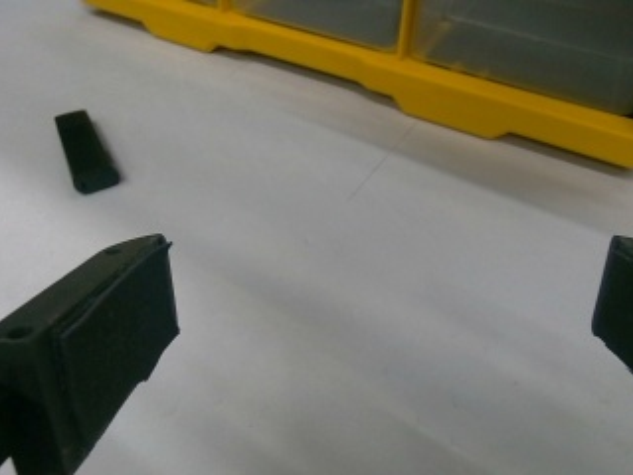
camera to point x=548, y=173 distance pls
Roughly is fine.

198mm.

Straight-line distance, point x=548, y=173 to point x=157, y=40? Roughly is fine.

263mm.

How far is point x=315, y=131 from me, looking through this camera? Roughly is fine.

224mm.

farther from camera: point x=0, y=137 than point x=80, y=424? Yes or no?

Yes.

From the viewpoint of this shot, is point x=157, y=40 under 120mm away? Yes or no?

No.

